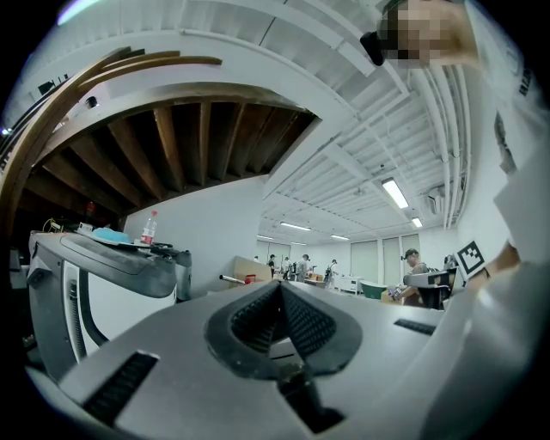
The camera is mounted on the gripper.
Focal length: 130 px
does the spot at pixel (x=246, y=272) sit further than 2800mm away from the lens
no

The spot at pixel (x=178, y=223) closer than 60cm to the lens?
no

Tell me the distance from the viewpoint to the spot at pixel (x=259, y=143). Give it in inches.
54.1in.

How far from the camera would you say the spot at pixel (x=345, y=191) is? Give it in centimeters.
It's 234.6cm away.

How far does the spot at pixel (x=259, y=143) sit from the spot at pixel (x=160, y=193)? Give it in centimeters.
Approximately 128.1cm.

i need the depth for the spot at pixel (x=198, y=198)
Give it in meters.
Approximately 1.505m.

